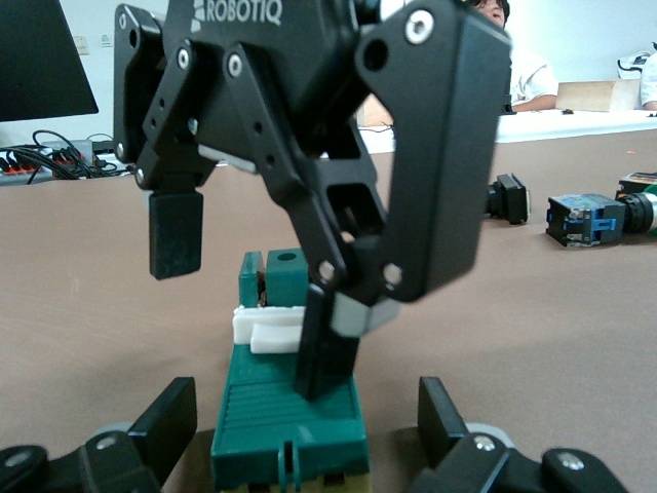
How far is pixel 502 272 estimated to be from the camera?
0.26 meters

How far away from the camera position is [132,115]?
15.3 cm

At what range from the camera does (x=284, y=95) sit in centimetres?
10.6

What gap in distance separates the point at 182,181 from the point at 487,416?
0.492 ft

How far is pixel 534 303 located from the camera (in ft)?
0.73

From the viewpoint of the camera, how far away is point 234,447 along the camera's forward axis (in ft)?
0.36

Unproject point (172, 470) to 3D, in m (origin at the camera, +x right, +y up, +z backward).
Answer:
(-0.055, -0.076, -0.136)

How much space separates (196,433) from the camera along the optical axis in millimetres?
151

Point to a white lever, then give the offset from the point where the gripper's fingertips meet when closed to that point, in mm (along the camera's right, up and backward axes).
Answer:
(269,323), offset (-11, 37, 27)

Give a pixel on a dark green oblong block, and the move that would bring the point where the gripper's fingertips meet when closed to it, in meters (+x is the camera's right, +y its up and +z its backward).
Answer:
[288, 411], offset (-0.003, 0.014, 0.045)

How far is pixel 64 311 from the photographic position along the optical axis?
24.8cm

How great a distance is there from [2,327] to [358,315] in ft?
0.79

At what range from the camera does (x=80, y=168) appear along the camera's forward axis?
2.355 ft

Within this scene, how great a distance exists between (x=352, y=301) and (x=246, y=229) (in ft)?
0.92

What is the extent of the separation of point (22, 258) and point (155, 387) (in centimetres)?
25.6

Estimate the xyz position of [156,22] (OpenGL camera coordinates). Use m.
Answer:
(-0.064, 0.084, -0.145)

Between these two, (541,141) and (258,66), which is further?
(541,141)

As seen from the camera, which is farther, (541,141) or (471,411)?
(541,141)

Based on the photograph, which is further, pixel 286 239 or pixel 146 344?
pixel 286 239
